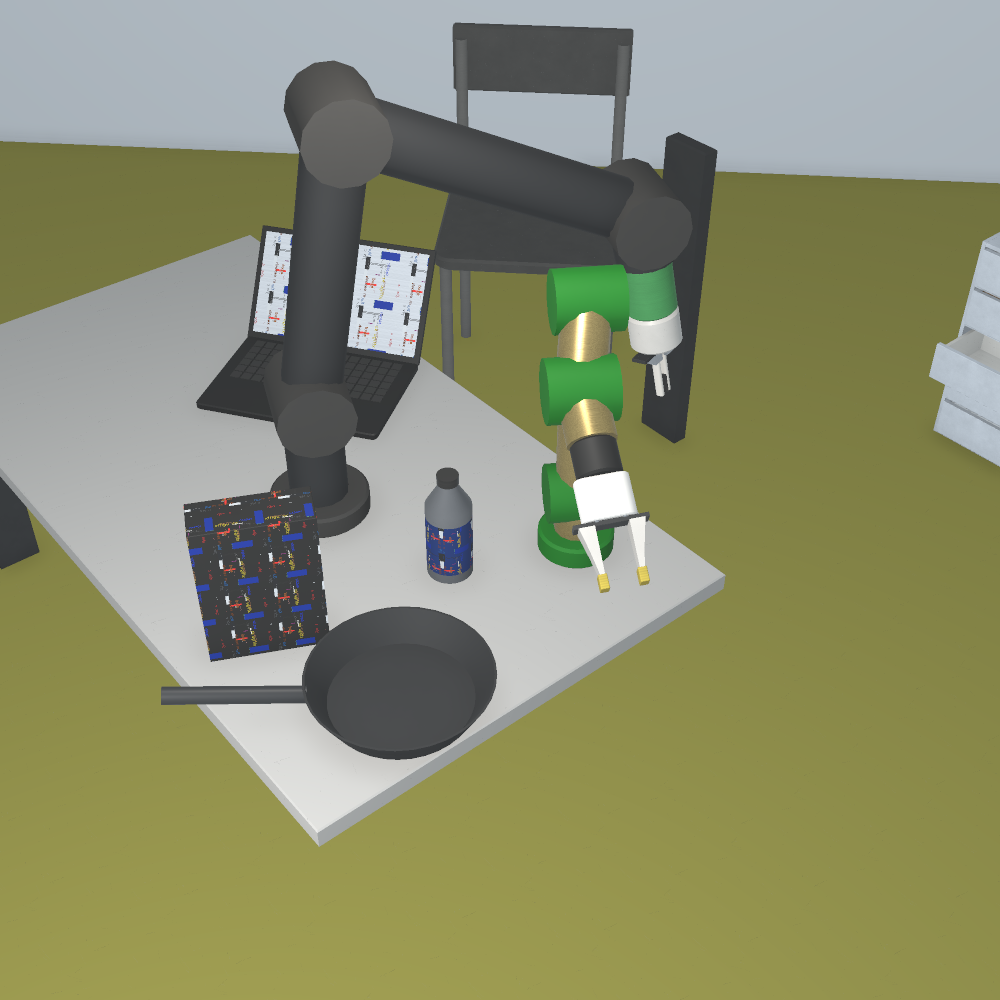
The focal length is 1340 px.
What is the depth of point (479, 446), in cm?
207.2
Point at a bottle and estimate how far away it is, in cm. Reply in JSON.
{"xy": [449, 529], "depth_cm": 177.1}
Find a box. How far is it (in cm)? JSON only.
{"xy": [257, 572], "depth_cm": 164.3}
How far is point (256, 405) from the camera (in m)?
2.13
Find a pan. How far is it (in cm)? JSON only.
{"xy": [382, 682], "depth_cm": 168.9}
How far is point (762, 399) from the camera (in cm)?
341.9
